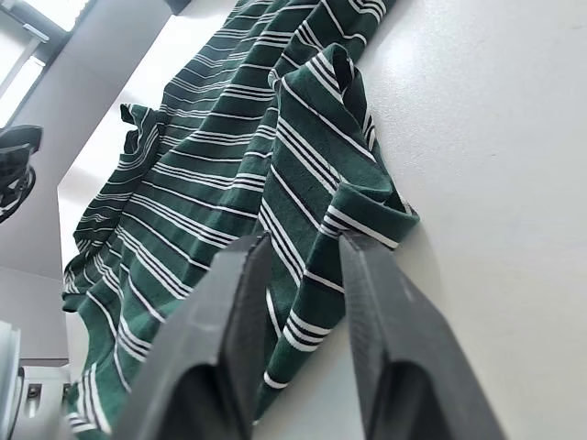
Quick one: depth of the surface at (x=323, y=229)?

About 4.3 in.

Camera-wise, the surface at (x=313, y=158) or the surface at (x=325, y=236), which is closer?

The surface at (x=325, y=236).

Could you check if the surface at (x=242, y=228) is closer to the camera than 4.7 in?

No.

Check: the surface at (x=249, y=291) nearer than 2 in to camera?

No.

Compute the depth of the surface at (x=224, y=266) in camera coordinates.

About 2.8 in.

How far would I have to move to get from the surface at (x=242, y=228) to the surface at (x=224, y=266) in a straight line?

About 3.7 in.

